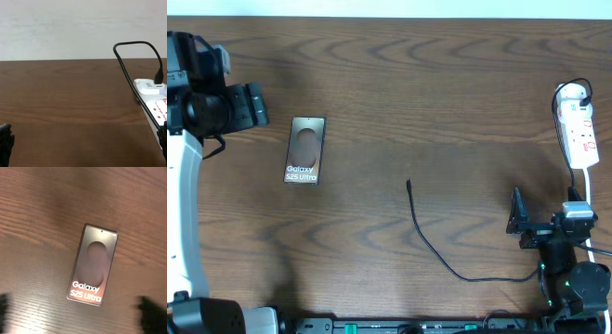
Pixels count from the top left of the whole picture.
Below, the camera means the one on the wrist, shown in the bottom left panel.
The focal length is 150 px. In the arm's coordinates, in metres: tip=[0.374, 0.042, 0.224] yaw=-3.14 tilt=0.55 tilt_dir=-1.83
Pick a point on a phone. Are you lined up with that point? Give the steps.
Phone: pixel (92, 264)
Where the gripper would land: (59, 274)
Offset right in the image ≈ 0.070 m
Offset up in the image ≈ 0.021 m
Image right, in the arm's axes = (cos(yaw), sin(yaw)) = (cos(-3.14), sin(-3.14)) = (-1.000, -0.002)
Image up, in the arm's axes = (-sin(yaw), cos(yaw)) = (0.002, -1.000)
Move = offset right × image right + offset up × image up = 0.070 × (-1.000, -0.002) + 0.021 × (0.002, -1.000) = (-0.070, -0.021) m
Goal = tip + move = (0.374, 0.042) + (-0.070, -0.021) = (0.304, 0.021) m
Length of the move = √((-0.070)² + (-0.021)²) = 0.073 m
Lined up (within 0.02 m)? 0.073 ≥ 0.02, so no
